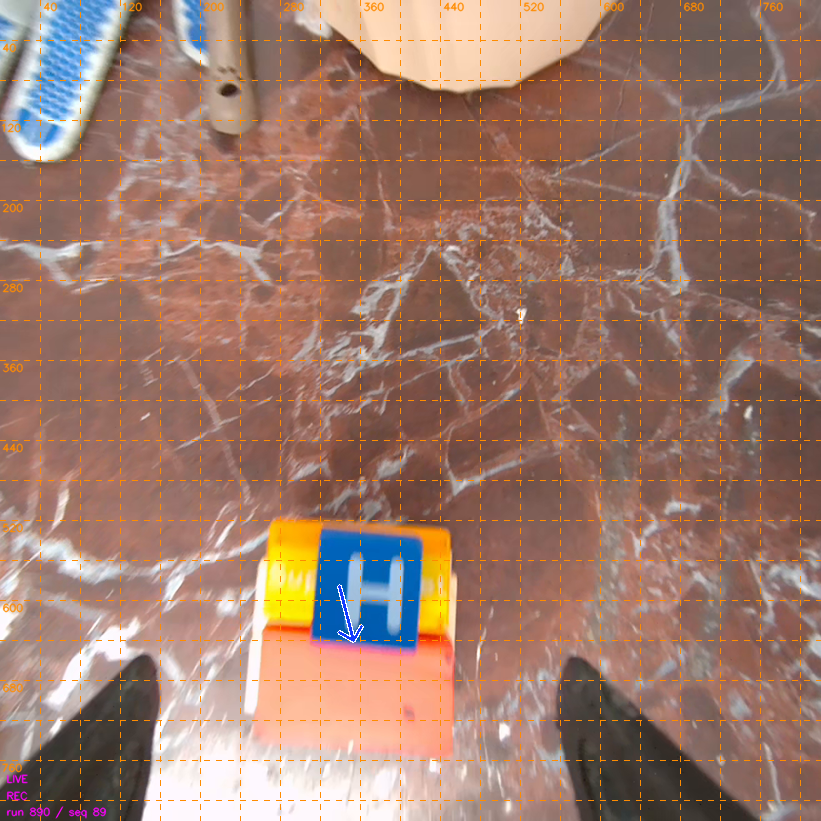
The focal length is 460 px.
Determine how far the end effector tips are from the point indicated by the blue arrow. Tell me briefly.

The gap is 35 mm.

